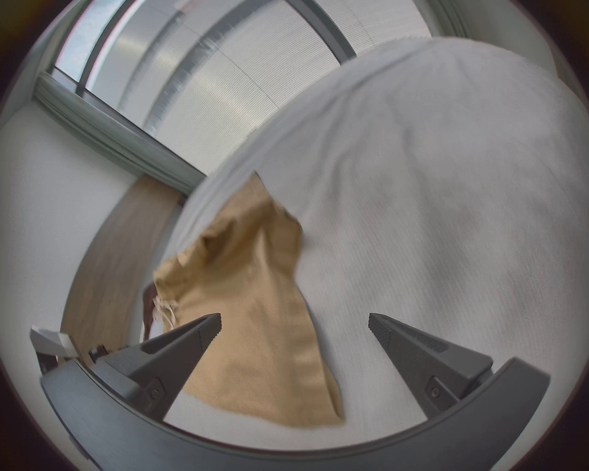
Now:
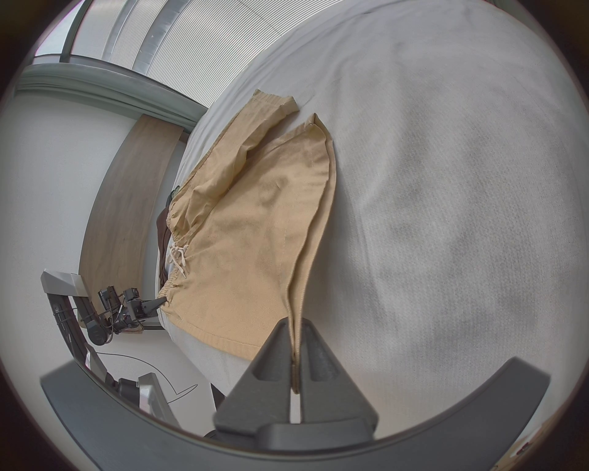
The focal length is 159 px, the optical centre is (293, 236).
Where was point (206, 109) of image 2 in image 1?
[204, 177]
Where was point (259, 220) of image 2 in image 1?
[246, 369]
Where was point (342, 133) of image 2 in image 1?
[343, 279]
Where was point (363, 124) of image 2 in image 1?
[371, 272]
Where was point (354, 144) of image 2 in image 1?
[359, 303]
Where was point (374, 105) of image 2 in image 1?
[385, 240]
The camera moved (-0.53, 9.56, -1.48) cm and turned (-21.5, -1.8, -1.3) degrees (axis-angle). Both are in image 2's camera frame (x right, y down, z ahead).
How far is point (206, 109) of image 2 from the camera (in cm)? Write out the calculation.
In image 1: (204, 177)
Lens distortion: too large to triangulate
Estimated depth ≈ 92.8 cm
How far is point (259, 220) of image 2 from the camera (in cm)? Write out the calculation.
In image 1: (246, 369)
Lens distortion: too large to triangulate
Estimated depth ≈ 18.4 cm
